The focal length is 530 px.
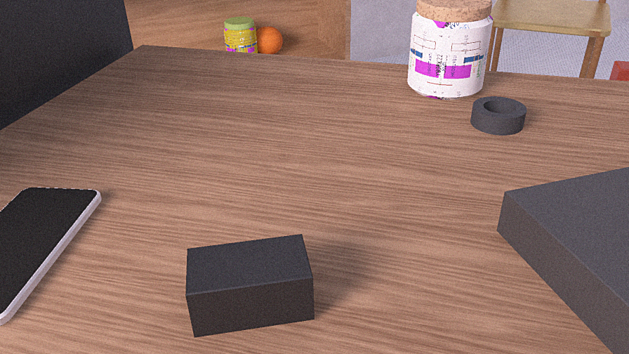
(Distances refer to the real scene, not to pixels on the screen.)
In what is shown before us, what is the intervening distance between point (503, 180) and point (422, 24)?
8.12 inches

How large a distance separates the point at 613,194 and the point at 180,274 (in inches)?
12.18

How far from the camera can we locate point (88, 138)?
54.2 cm

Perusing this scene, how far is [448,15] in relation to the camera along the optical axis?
552 millimetres

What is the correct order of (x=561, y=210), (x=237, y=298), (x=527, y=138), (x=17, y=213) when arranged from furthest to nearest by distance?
(x=527, y=138), (x=17, y=213), (x=561, y=210), (x=237, y=298)

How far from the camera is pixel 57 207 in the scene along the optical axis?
42.6 centimetres

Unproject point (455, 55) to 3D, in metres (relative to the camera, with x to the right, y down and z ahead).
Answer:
(0.151, -0.130, 0.569)

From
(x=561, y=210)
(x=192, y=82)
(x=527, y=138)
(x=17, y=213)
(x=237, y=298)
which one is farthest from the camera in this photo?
(x=192, y=82)

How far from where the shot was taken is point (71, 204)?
0.429 m

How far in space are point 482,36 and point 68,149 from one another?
1.448ft

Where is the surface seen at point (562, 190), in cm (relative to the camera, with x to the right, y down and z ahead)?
(17.7, 1.0, 38.0)

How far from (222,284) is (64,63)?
1.636 feet

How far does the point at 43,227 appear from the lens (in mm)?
403

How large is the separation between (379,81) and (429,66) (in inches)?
3.28

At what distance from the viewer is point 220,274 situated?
1.032 ft

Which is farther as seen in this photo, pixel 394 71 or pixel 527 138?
pixel 394 71

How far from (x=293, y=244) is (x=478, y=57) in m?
0.353

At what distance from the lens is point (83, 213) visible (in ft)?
1.373

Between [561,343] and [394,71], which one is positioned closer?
[561,343]

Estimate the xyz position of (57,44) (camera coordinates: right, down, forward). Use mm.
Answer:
(-319, -164, 660)

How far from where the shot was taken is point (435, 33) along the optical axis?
0.564 m

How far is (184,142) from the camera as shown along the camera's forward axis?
0.530 meters
